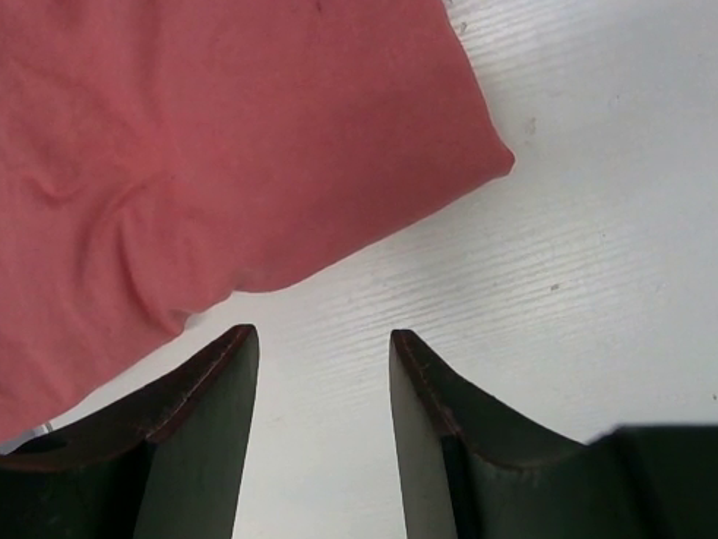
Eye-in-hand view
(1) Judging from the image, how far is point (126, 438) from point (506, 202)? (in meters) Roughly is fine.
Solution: 0.22 meters
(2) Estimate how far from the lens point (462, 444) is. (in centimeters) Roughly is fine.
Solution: 7 centimeters
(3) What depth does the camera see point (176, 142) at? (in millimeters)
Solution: 242 millimeters
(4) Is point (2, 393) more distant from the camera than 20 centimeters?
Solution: yes
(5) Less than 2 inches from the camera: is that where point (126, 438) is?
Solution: no
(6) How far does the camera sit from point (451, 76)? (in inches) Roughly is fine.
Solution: 8 inches
